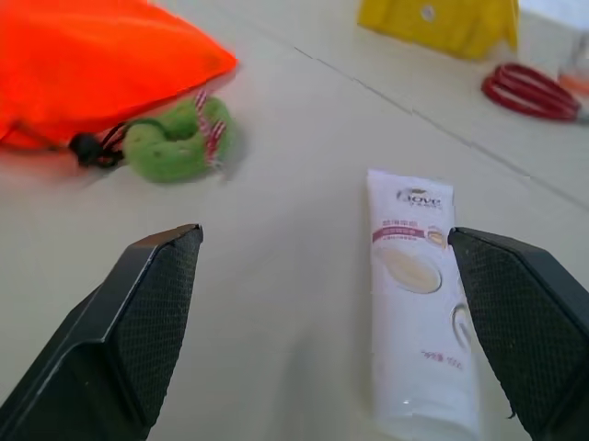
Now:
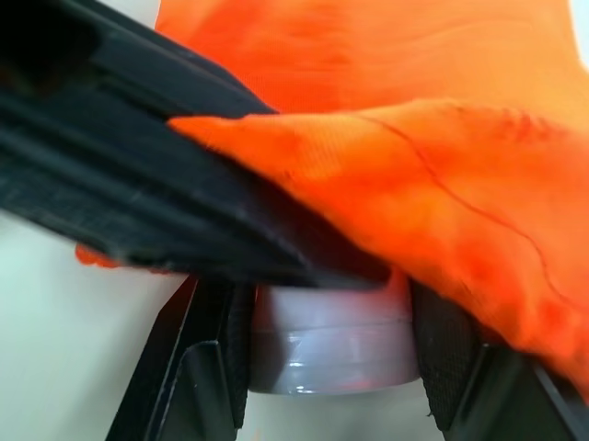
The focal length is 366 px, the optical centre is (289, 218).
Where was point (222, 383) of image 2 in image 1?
on the gripper
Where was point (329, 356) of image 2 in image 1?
out of view
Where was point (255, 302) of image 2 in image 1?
out of view
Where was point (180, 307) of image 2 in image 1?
on the gripper
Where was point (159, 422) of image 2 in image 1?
on the gripper
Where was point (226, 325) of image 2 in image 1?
on the gripper
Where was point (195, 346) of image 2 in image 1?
on the gripper
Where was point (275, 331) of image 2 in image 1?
out of view
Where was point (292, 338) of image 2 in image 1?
out of view
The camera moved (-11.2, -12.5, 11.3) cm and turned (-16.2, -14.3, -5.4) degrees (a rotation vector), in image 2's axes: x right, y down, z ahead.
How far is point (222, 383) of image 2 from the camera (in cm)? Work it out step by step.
In image 1: it moves with the camera, so can't triangulate
Estimated depth ≈ 6.3 cm
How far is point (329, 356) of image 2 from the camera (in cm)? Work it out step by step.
In image 1: out of view, so can't triangulate
Estimated depth ≈ 7.0 cm
